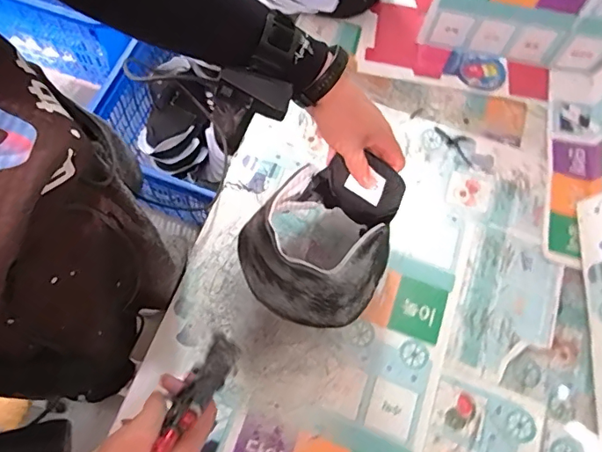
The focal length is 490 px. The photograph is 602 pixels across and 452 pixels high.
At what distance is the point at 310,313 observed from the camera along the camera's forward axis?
0.571 meters

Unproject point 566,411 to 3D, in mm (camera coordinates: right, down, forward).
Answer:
(365, 257, 713)

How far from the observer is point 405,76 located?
916 millimetres

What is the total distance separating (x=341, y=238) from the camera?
77.6 centimetres

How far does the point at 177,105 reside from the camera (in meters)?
1.448

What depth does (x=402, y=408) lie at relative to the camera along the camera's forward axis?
679 mm

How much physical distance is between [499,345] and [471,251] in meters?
0.146

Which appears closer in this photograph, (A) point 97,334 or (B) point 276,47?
(B) point 276,47

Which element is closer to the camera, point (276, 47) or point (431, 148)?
point (276, 47)

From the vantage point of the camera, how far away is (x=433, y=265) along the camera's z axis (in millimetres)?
763

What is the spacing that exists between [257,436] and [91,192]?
1.283 feet

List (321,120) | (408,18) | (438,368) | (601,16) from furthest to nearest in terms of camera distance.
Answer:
(408,18), (601,16), (438,368), (321,120)

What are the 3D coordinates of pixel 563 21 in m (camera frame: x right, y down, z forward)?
(0.433, -0.339, 0.866)

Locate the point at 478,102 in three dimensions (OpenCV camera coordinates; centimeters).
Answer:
(31.3, -22.0, 91.2)

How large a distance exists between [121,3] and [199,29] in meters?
0.071

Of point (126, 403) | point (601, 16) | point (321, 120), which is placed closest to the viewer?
point (321, 120)

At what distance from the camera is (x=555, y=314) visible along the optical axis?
76.6cm

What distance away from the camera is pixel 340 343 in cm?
70.5

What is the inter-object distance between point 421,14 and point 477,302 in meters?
0.583

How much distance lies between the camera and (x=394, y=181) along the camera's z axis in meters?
0.555

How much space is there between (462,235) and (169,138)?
0.967m

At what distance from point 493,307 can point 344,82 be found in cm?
43.9

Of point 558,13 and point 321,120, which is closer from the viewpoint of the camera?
point 321,120
